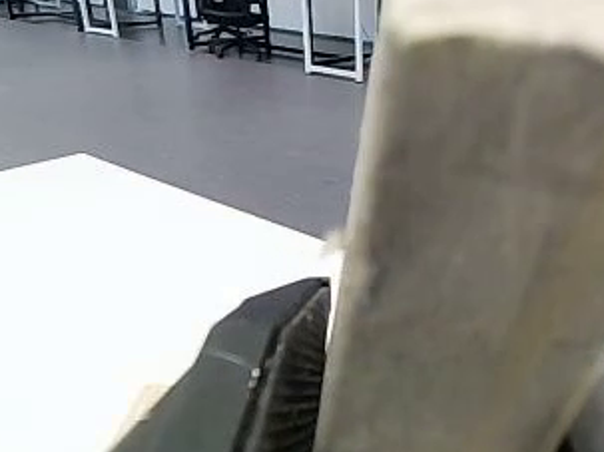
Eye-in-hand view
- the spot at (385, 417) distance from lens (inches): 2
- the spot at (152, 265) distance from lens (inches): 19
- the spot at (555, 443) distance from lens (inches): 2
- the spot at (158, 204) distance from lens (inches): 23
